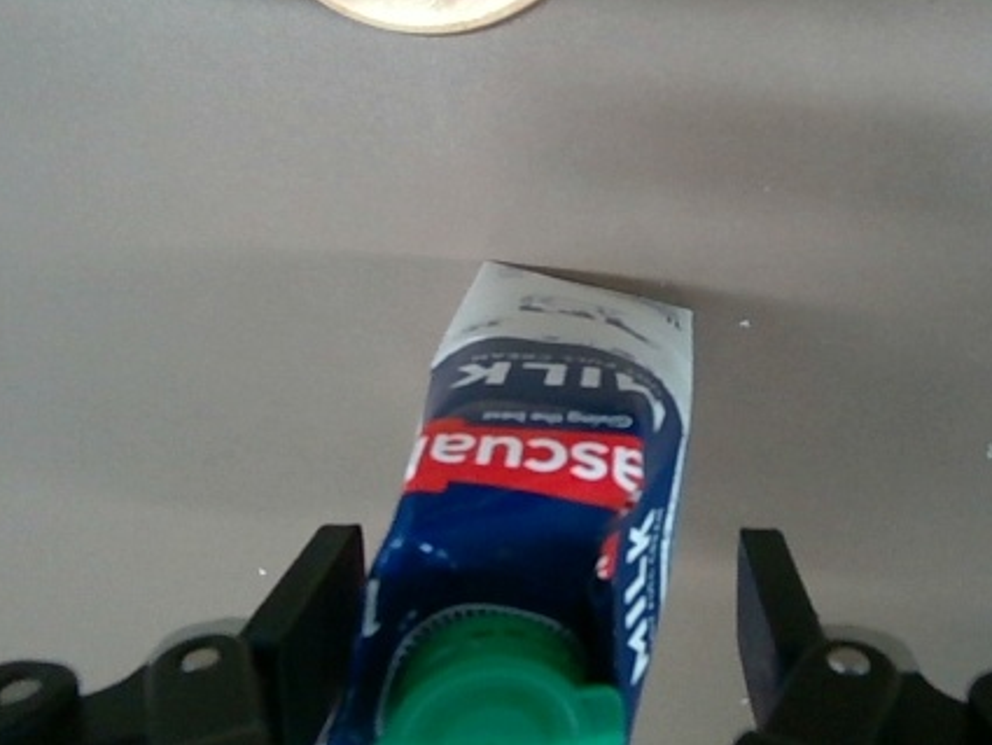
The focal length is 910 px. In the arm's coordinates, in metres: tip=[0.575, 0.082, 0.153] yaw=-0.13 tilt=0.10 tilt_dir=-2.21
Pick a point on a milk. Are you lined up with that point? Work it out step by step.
Milk: at (540, 484)
Spot straight below the gripper: (548, 602)
Error right in the picture ≈ 0.001 m
Error up in the picture ≈ 0.028 m
Picture right, in the arm's axes = (cos(yaw), sin(yaw)) = (cos(-0.13), sin(-0.13)) = (0.992, -0.130)
Picture up, in the arm's axes = (-sin(yaw), cos(yaw)) = (0.130, 0.992)
Move = error right × picture right + error up × picture up = 0.001 × (0.992, -0.130) + 0.028 × (0.130, 0.992) = (0.005, 0.028) m
Target = tip + move = (0.575, 0.082) + (0.005, 0.028) = (0.580, 0.110) m
Length of the move = √(0.005² + 0.028²) = 0.028 m
Lined up (within 0.02 m)? 0.028 ≥ 0.02, so no
